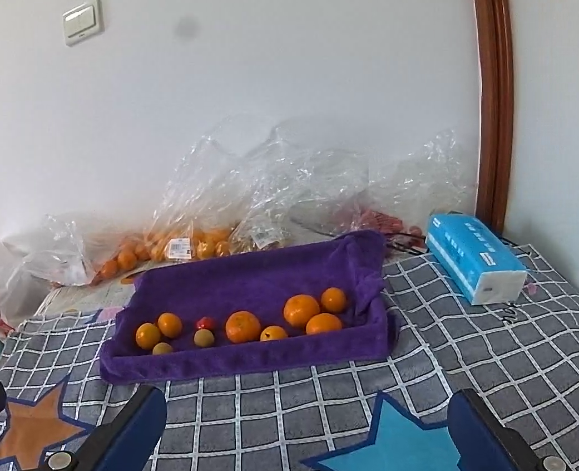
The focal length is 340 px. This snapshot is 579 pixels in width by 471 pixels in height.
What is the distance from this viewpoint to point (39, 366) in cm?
39.1

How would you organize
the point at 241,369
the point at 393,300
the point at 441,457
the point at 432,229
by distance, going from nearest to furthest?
the point at 441,457, the point at 241,369, the point at 393,300, the point at 432,229

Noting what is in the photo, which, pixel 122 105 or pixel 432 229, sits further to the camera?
pixel 122 105

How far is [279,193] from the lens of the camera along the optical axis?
0.543 metres

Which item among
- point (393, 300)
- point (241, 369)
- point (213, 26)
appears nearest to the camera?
point (241, 369)

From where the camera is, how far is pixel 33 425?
0.288 metres

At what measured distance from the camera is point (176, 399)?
0.325 metres

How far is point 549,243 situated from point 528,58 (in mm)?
356

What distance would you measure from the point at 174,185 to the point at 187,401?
15.20 inches

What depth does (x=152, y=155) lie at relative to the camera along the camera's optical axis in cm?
62.4

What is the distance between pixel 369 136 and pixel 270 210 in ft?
0.826

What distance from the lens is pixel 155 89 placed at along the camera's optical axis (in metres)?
0.574

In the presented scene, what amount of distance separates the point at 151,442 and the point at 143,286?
43.5 cm

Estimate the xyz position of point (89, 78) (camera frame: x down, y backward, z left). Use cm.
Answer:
(-32.7, -54.6, 39.3)

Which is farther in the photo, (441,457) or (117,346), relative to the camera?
(117,346)

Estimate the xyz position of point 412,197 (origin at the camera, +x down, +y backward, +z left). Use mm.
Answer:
(-73, -594, -222)

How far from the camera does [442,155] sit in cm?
56.0

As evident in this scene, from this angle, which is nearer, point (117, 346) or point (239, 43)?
point (117, 346)

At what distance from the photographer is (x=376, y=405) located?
0.951 ft

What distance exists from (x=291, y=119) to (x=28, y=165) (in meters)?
0.587

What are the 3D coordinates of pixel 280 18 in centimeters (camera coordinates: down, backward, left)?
(-40.0, -53.7, 2.2)

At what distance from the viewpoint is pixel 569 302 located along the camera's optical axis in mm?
371

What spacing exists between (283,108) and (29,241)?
668mm
